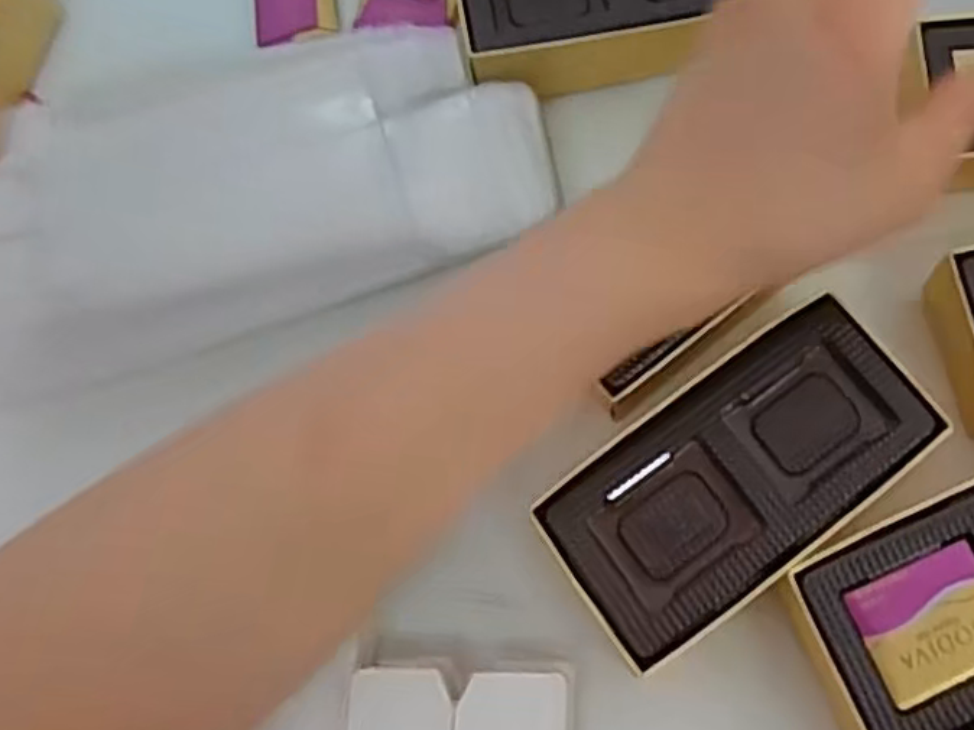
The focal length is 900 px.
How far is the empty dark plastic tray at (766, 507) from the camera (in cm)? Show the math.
Edge pixels: (581, 594), (895, 362)
Actual size ≈ 11.8 cm
Size in the image = √((895 - 581)² + (594 - 362)²) = 390 px
Distance = focal length · actual size / size in the image = 900 · 11.8 / 390 = 27.2 cm
